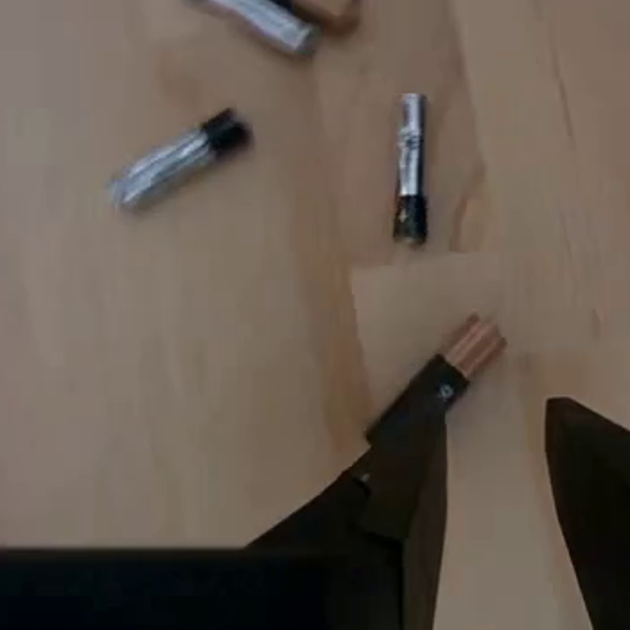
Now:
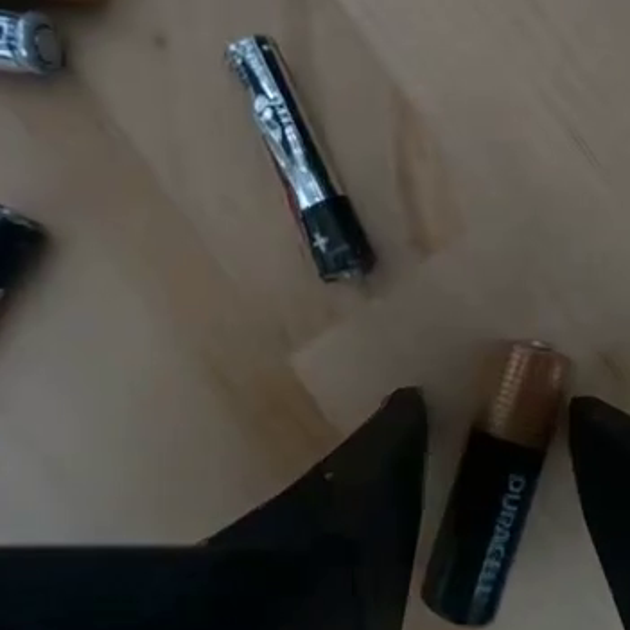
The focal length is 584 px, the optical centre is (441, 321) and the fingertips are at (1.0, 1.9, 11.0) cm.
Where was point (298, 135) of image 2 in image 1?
[418, 156]
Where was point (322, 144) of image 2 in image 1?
[427, 166]
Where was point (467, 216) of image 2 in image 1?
[484, 241]
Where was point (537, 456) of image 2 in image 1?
[464, 381]
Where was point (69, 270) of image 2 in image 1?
[255, 164]
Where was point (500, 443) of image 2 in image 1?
[448, 366]
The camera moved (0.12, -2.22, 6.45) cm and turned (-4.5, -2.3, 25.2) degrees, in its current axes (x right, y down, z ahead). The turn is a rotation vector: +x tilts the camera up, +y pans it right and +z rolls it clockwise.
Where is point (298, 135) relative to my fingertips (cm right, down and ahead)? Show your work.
In image 1: (418, 156)
Lens distortion: small
Corrected for the turn = (418, 156) rotated by (4.5, 2.3, -25.2) degrees = (361, 129)
Disparity in x = 361 − 298 = 63 px
Pixels from centre = 361 − 441 = -80 px
Depth = (focal length × move right − pixels from centre × move ahead) ÷ disparity = (584 × 0.12 − (-80) × 6.45) ÷ 63 = (70.08 − (-516)) ÷ 63 = 586.08 ÷ 63 = 9.3 cm
Right of the camera = (x − centre x) × depth ÷ focal length = (298 − 441) × 9.3 ÷ 584 = -2.3 cm
Down from the camera = (y − centre y) × depth ÷ focal length = (135 − 321) × 9.3 ÷ 584 = -3.0 cm
From the fingertips = (right, down, depth) − fingertips = (-2.3, -3.0, 9.3) − (1.0, 1.9, 11.0) = (-3.3, -4.9, -1.7) cm
Would closing now pinch that exact spot? no
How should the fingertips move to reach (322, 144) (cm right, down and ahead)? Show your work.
In image 1: (427, 166)
Lens distortion: small
Corrected for the turn = (427, 166) rotated by (4.5, 2.3, -25.2) degrees = (374, 134)
Disparity in x = 374 − 322 = 52 px
Pixels from centre = 374 − 441 = -67 px
Depth = (focal length × move right − pixels from centre × move ahead) ÷ disparity = (584 × 0.12 − (-67) × 6.45) ÷ 52 = (70.08 − (-432.15)) ÷ 52 = 502.23 ÷ 52 = 9.7 cm
Right of the camera = (x − centre x) × depth ÷ focal length = (322 − 441) × 9.7 ÷ 584 = -2.0 cm
Down from the camera = (y − centre y) × depth ÷ focal length = (144 − 321) × 9.7 ÷ 584 = -2.9 cm
From the fingertips = (right, down, depth) − fingertips = (-2.0, -2.9, 9.7) − (1.0, 1.9, 11.0) = (-3.0, -4.8, -1.3) cm
Would closing now pinch that exact spot? no
